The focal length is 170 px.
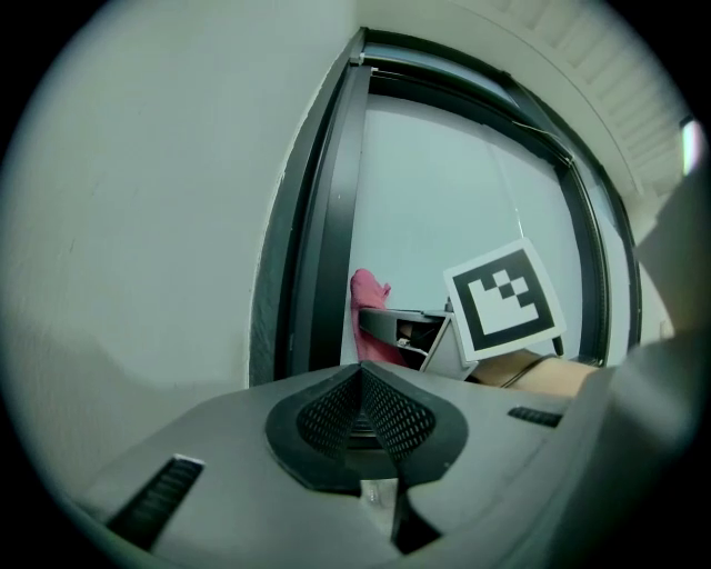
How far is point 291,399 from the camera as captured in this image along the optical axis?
2.45 inches

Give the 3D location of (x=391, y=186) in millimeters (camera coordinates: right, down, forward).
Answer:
(63, -179, 284)

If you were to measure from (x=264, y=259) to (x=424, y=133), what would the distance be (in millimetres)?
455

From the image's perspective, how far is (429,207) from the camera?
283 mm

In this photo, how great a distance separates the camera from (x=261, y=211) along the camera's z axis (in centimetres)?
16.2

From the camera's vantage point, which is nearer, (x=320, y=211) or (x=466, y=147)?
(x=320, y=211)

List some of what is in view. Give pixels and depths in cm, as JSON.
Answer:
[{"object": "cloth", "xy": [370, 299], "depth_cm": 21.3}]

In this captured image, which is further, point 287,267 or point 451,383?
point 287,267

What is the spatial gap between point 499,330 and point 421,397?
2.33 inches

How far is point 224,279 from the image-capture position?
0.130 m

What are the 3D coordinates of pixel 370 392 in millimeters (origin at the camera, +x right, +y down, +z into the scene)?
(8, 69, 92)

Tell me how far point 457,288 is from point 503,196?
0.416 meters

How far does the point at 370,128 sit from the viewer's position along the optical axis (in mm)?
304

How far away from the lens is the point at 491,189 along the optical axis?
0.303m

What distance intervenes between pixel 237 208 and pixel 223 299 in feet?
0.288

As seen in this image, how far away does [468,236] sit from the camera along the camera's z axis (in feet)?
0.919

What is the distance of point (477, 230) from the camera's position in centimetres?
28.4

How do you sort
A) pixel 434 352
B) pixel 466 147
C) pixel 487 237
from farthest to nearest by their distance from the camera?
pixel 466 147
pixel 487 237
pixel 434 352
